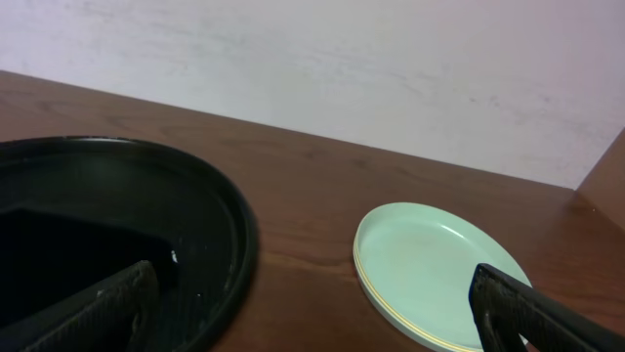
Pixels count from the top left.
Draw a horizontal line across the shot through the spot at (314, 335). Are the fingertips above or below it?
above
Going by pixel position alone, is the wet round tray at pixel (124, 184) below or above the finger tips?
above
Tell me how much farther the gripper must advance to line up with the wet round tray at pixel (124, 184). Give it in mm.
263mm
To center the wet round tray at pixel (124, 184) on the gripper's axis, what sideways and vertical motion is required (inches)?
8.7in left, 3.7in down
